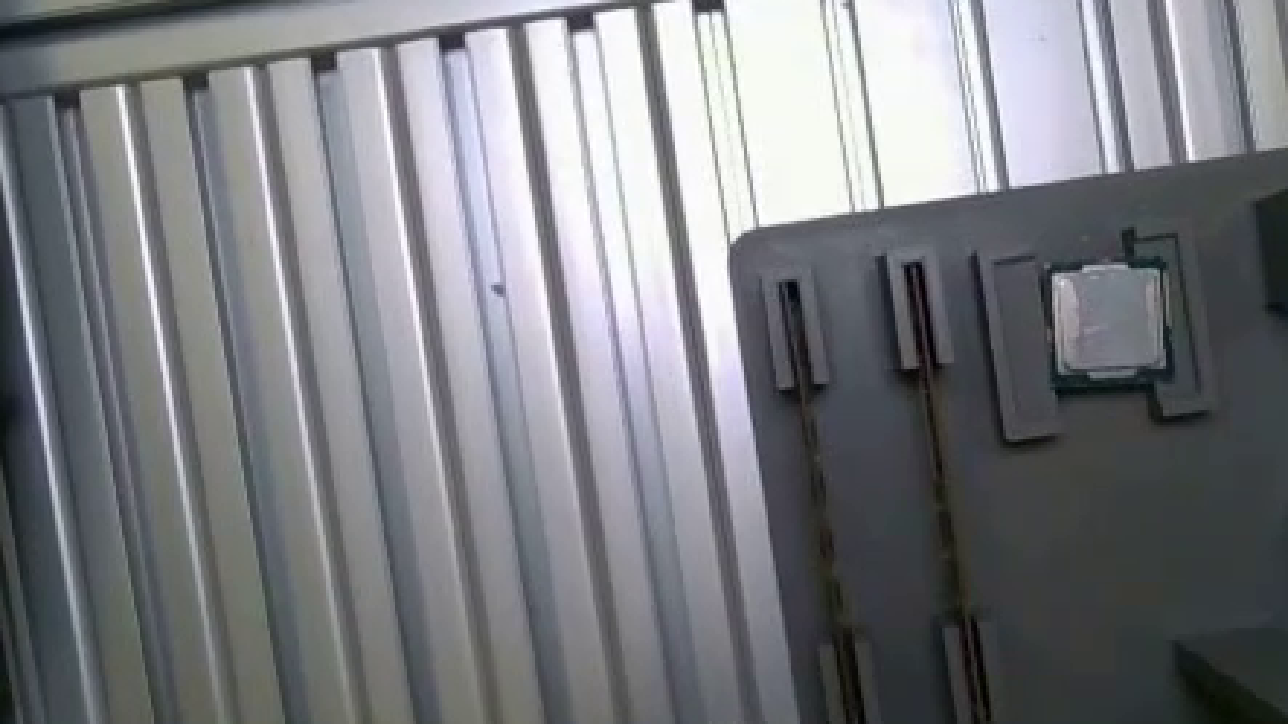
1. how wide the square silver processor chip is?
Around 3.3 cm.
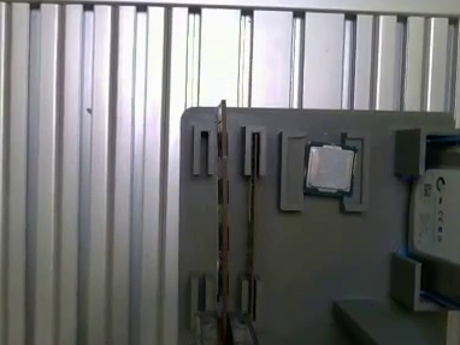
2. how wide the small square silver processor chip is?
Around 3.4 cm.
